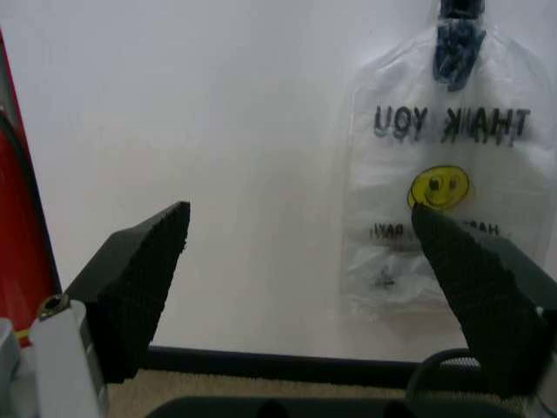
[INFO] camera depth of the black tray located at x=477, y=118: Black tray not found.
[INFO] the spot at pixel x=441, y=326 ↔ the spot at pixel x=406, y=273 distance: 17.5 cm.
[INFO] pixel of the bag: x=444, y=183
